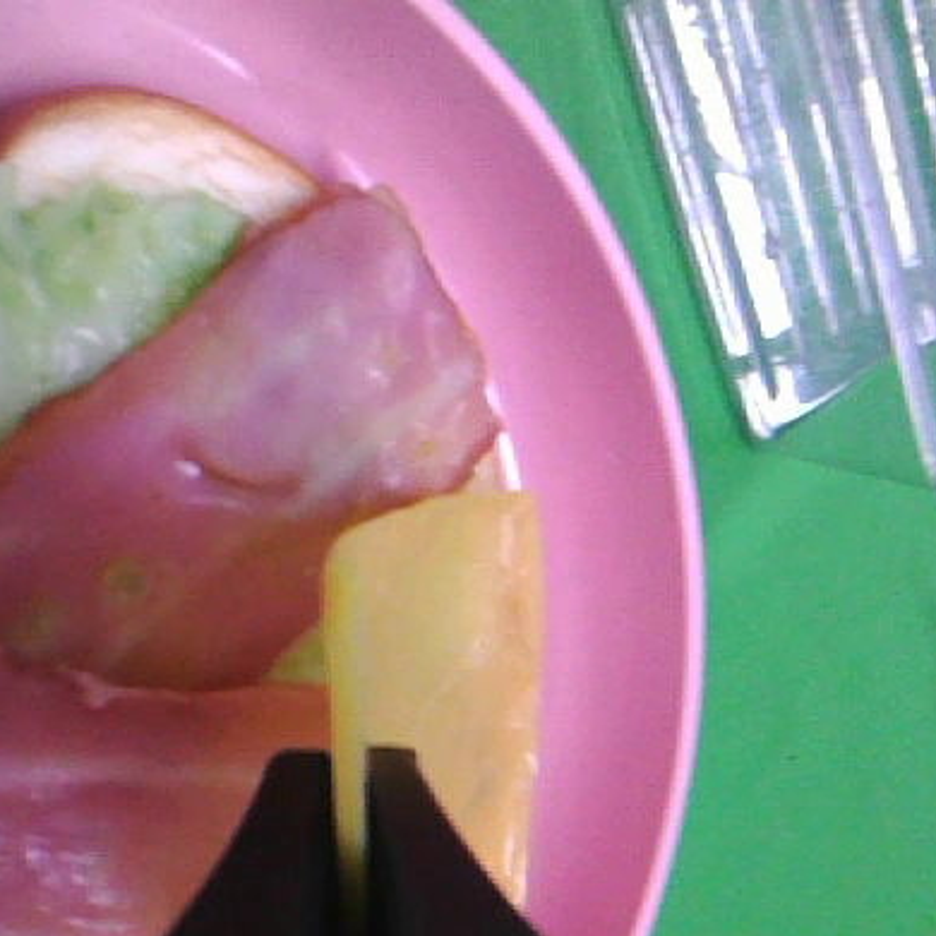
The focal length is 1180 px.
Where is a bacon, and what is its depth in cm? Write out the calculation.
Pixel: (138, 541)
Opposite edges: (80, 392), (282, 648)
Size in the image = sqrt((282 - 80)^2 + (648 - 392)^2) = 326 px
Actual size ≈ 4.2 cm
Distance from the camera = focal length * actual size / size in the image = 1180 * 4.2 / 326 = 15.2 cm
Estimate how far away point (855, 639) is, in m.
0.26
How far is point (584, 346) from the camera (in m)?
0.18
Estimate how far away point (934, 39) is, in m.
0.25
